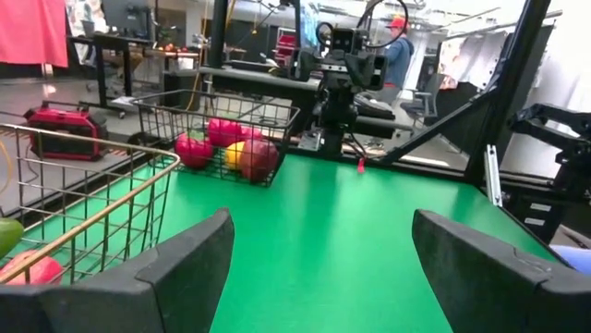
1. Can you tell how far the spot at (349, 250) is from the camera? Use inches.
15.7in.
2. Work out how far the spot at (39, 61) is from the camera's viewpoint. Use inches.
167.3in.
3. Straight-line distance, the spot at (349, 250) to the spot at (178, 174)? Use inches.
13.3in.
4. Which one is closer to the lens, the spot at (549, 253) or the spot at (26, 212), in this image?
The spot at (26, 212).
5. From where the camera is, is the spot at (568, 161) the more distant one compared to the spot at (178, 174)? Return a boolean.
True
